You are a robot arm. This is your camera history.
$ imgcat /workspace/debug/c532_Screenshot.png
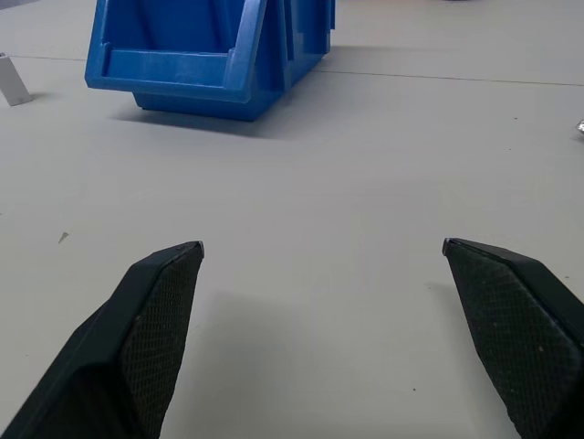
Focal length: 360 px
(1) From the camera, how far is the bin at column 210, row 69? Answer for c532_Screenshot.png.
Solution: That's 195 millimeters.
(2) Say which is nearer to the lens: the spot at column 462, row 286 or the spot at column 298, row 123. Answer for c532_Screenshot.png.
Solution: It looks like the spot at column 462, row 286 is nearer.
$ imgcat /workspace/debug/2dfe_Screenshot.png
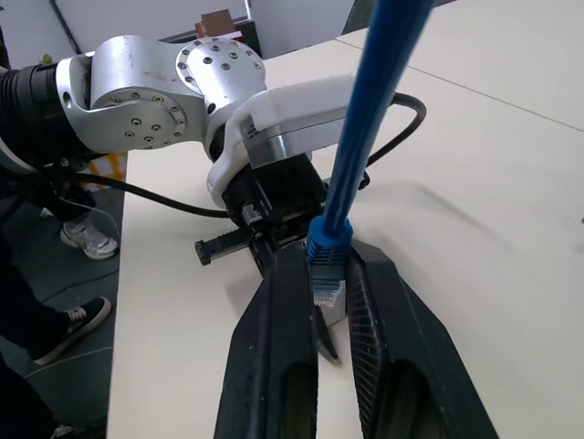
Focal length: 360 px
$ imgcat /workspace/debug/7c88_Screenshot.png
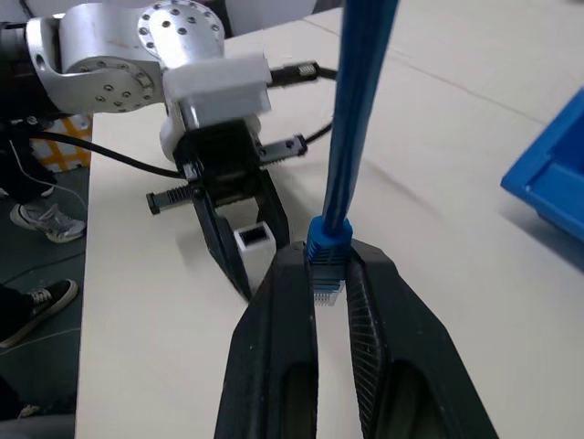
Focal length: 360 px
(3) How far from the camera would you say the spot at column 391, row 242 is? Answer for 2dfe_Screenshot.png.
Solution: It's roughly 260 millimeters from the lens.
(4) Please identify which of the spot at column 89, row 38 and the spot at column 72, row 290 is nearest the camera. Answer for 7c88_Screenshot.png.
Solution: It's the spot at column 89, row 38.
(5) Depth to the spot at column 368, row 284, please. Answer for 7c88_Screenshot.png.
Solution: Around 73 millimeters.
